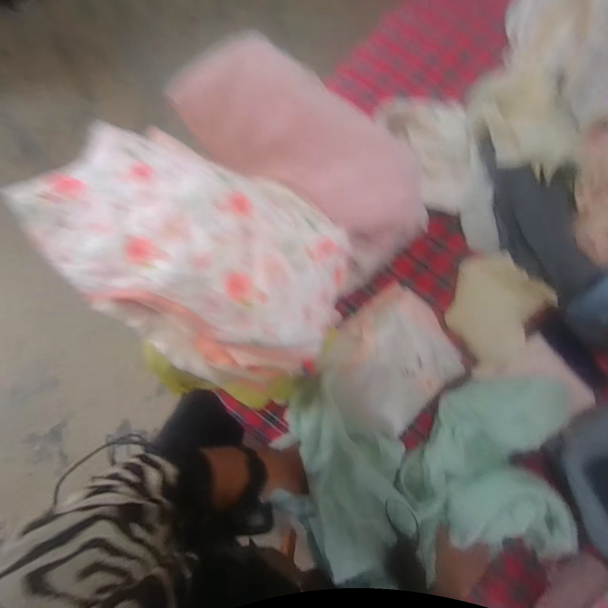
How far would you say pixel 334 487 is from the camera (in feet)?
1.619

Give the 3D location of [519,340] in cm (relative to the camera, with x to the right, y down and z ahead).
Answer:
(37.6, 6.4, 57.3)

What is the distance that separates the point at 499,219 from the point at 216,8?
1.505 metres

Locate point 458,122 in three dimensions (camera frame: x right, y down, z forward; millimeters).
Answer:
(284, -334, 603)

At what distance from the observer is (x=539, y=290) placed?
0.589 m

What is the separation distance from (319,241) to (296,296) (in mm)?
72

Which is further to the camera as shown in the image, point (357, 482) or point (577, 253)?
point (577, 253)

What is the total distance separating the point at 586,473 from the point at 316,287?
54.6cm

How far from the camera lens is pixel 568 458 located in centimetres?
54.4

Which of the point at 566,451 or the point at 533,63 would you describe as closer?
the point at 566,451

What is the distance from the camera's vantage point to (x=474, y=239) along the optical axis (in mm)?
601

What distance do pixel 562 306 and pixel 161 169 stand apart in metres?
0.685

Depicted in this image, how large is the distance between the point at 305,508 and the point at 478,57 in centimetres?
96.6

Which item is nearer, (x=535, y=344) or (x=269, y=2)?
(x=535, y=344)

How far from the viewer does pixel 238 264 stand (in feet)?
1.150

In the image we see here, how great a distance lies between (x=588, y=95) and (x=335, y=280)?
2.243 feet

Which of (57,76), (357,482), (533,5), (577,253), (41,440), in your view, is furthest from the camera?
(57,76)

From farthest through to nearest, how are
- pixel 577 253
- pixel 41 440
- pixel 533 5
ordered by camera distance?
pixel 41 440
pixel 533 5
pixel 577 253

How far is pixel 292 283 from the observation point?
0.364 metres

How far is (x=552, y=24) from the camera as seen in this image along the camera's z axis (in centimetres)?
61.9

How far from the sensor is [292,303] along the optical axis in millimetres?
364

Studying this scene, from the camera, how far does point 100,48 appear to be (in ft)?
4.243

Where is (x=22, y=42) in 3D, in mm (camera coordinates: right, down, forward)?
(-1065, -988, 1240)
